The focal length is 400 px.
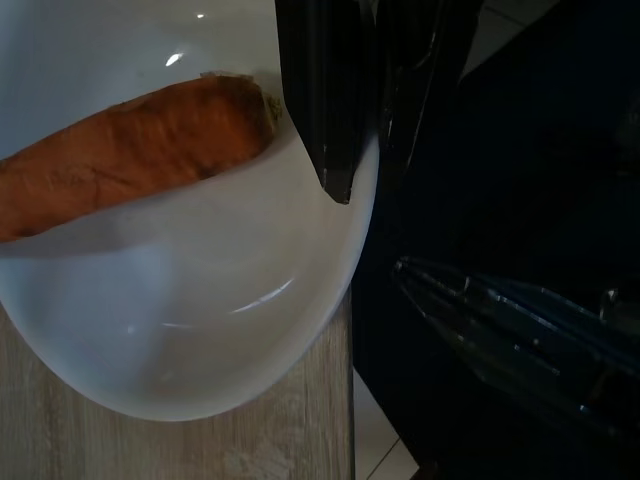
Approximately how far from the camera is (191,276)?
0.493ft

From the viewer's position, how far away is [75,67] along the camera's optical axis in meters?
0.143

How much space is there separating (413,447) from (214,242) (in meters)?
0.879

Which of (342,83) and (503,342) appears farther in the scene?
(503,342)

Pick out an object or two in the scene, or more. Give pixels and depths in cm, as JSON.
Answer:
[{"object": "carrot", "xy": [120, 150], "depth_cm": 11.9}, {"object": "bowl", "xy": [199, 329], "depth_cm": 14.2}]

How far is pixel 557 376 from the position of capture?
0.086 metres

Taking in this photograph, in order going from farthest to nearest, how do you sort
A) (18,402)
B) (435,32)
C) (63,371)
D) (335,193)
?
(18,402), (63,371), (335,193), (435,32)

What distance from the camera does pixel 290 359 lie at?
0.097 meters

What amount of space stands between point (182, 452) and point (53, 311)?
10.2 cm

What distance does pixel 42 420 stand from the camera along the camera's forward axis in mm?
228

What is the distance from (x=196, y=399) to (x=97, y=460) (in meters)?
0.154

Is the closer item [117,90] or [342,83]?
[342,83]

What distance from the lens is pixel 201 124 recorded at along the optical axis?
11.4 cm

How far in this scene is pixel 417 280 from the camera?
112 millimetres

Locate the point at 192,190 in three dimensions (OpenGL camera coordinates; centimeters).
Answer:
(-4.7, 2.1, -14.8)

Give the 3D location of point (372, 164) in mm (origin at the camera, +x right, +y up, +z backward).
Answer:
(10, 17, -79)

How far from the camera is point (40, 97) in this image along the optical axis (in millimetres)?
141

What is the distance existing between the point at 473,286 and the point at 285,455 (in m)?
0.129
